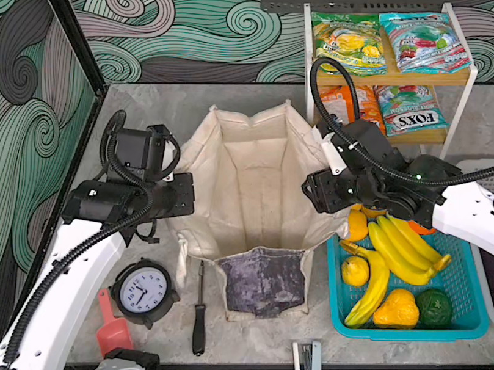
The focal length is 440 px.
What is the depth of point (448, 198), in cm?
52.2
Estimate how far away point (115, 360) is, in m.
0.647
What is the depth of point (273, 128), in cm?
85.6
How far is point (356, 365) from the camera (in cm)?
79.3
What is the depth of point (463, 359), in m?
0.795
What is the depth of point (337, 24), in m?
0.817
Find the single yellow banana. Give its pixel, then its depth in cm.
(378, 277), 83.2 cm
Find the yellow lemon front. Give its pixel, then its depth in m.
(355, 271), 0.847 m
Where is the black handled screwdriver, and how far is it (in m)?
(199, 310), 0.842 m
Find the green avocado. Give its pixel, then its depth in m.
(433, 306), 0.802 m
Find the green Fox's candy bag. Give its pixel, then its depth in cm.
(406, 109), 92.7 cm
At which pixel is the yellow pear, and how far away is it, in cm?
(400, 311), 79.2 cm
